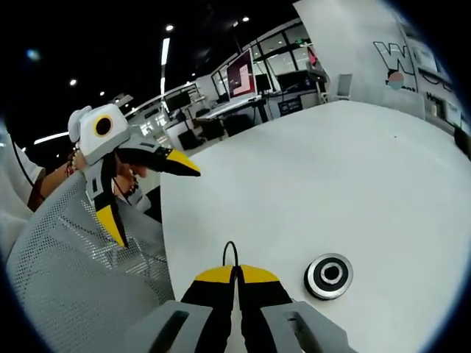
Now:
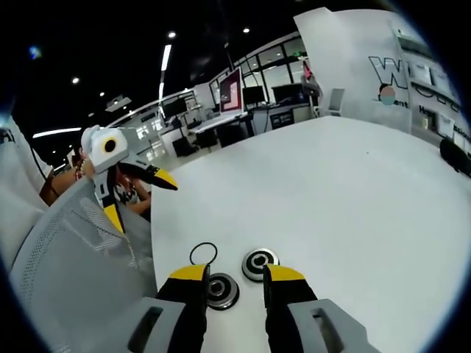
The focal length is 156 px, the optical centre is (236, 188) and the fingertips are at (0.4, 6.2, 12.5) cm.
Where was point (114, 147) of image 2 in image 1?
[109, 128]
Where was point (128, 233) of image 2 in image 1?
[131, 239]
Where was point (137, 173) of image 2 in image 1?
[143, 159]
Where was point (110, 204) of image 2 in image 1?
[104, 205]
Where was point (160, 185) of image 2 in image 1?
[175, 172]
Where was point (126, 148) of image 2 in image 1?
[125, 129]
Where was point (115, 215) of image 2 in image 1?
[112, 219]
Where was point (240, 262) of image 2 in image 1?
[301, 273]
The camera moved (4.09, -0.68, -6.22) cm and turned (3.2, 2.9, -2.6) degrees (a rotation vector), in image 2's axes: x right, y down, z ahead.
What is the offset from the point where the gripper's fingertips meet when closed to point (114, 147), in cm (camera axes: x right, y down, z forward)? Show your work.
Same point in image 1: (109, 128)
Lens distortion: too large to triangulate
Estimated depth ~ 20.1 cm
Right of the camera ~ -21.1 cm
Down from the camera ~ -7.1 cm
From the fingertips = (right, down, depth) - fingertips = (-21.1, -7.1, 20.1) - (0.4, 6.2, 12.5) = (-21.5, -13.3, 7.6) cm
Between the fingers? no
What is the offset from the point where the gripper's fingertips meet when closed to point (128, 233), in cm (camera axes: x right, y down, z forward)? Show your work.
Same point in image 1: (131, 239)
Lens distortion: too large to triangulate
Estimated depth ~ 24.9 cm
Right of the camera ~ -21.7 cm
Down from the camera ~ 9.0 cm
From the fingertips = (right, down, depth) - fingertips = (-21.7, 9.0, 24.9) - (0.4, 6.2, 12.5) = (-22.1, 2.8, 12.4) cm
Between the fingers? no
